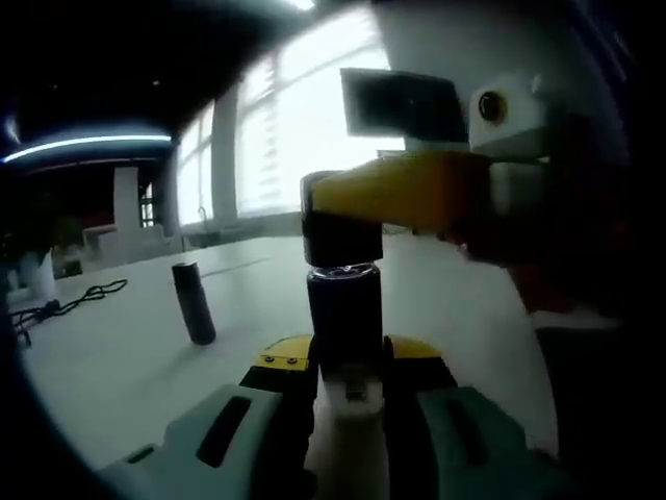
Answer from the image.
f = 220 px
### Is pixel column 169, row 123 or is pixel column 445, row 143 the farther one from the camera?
pixel column 169, row 123

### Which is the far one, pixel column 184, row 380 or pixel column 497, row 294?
pixel column 497, row 294

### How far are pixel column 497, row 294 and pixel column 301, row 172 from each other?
161.7 cm

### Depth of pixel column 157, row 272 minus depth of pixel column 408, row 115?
-37.9 cm

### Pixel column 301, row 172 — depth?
164.0 cm

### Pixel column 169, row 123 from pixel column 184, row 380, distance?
447.0 cm

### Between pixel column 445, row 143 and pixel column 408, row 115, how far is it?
29.2 cm

